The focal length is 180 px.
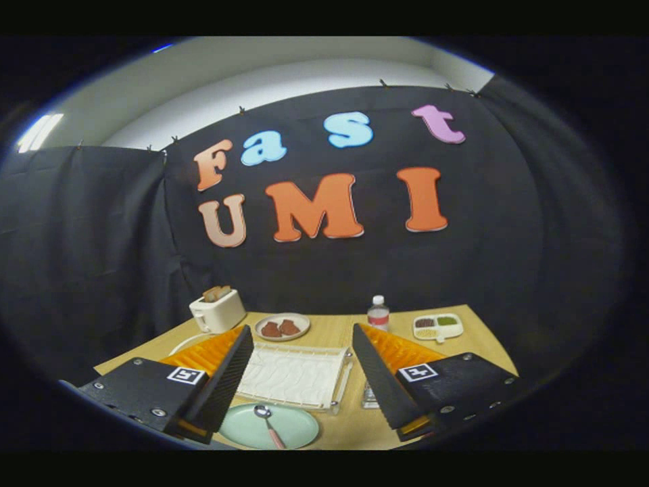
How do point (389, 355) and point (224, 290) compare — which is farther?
point (224, 290)

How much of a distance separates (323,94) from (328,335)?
1043 millimetres

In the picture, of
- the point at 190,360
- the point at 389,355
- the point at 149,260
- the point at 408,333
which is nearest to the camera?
the point at 190,360

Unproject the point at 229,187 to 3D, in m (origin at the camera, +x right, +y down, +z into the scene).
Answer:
(-0.499, -0.301, 0.851)

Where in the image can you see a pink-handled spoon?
(270, 424)

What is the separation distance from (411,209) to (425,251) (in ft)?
0.584

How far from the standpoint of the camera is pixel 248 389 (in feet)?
1.160

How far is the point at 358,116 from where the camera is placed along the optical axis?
0.694 m

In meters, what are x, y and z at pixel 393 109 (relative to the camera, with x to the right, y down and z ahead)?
(0.348, -0.591, 0.662)

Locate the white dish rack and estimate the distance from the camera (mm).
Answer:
[295, 376], 412 mm

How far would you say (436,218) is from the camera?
0.686 meters

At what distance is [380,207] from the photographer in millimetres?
730

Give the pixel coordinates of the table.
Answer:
[343,427]

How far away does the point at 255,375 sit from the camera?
0.408 metres

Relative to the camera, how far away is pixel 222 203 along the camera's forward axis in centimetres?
87.1

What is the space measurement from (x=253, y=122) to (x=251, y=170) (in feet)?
0.912

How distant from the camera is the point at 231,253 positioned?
0.903m

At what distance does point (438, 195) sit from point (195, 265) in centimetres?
137.6

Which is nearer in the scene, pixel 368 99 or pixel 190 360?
pixel 190 360

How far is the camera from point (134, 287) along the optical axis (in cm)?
60.6
